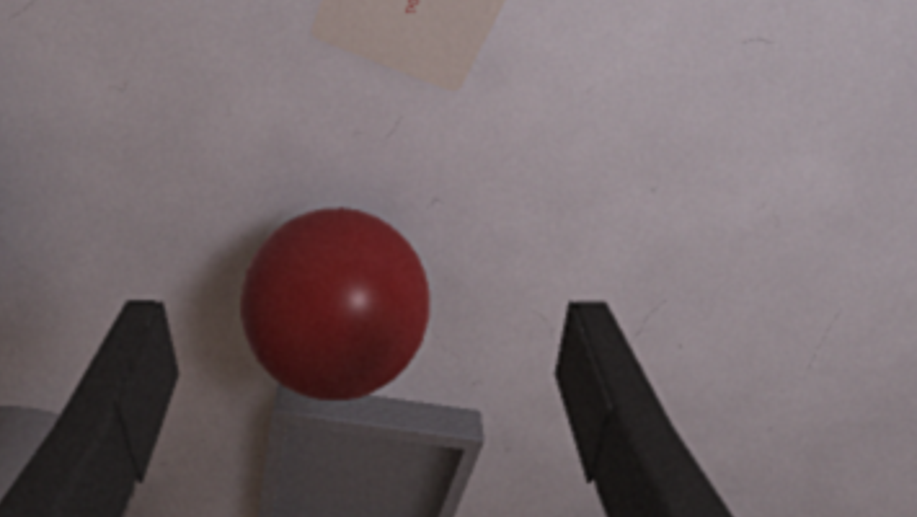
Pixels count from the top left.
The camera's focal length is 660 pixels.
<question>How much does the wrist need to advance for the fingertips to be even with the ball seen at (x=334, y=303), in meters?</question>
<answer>0.053 m along the approach axis.</answer>
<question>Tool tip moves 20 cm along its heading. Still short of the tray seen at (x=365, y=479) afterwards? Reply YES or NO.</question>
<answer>NO</answer>
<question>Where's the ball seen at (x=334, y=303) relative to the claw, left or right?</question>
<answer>The ball seen at (x=334, y=303)? left.</answer>
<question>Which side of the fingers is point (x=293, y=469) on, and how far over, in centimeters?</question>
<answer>I'd say 4.0 cm to the left.</answer>
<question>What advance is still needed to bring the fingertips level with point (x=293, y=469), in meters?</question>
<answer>Point (x=293, y=469) is 0.111 m ahead.</answer>
